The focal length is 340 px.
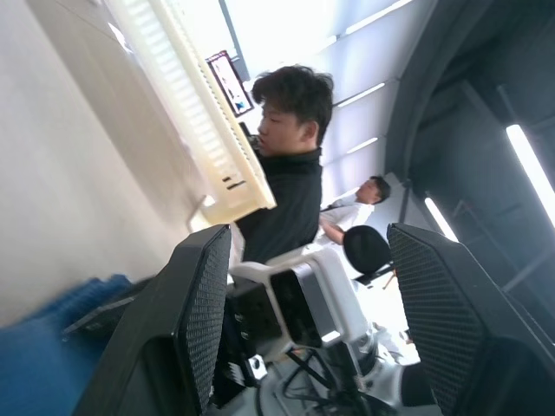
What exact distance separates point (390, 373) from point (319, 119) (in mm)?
734

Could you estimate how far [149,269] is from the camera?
255mm

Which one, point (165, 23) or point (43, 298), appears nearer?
point (43, 298)

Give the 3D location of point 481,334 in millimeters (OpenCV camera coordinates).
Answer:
(36, 22, 58)

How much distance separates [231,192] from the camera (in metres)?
0.366

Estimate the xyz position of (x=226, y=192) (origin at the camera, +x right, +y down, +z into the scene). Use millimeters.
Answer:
(-54, -18, 366)

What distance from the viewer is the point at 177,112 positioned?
33.4cm

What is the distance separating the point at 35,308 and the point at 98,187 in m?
0.118

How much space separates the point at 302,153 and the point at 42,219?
2.707 ft

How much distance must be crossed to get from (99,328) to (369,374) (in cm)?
26.8

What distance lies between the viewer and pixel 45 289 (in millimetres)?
151

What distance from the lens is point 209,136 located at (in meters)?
0.340

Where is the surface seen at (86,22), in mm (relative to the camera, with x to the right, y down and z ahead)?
(-227, -223, 398)

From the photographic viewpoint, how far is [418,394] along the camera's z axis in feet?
1.043

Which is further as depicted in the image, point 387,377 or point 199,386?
point 387,377

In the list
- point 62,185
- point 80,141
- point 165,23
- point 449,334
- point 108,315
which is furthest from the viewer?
point 165,23

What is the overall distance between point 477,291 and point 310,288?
10.5cm

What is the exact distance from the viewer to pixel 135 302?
67mm

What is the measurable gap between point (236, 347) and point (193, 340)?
0.103 m

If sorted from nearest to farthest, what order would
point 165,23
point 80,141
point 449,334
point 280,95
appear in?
point 449,334 < point 80,141 < point 165,23 < point 280,95

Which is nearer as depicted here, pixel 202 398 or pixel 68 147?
pixel 202 398

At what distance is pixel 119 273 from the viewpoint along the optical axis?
213 mm

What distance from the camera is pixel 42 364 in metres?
0.124
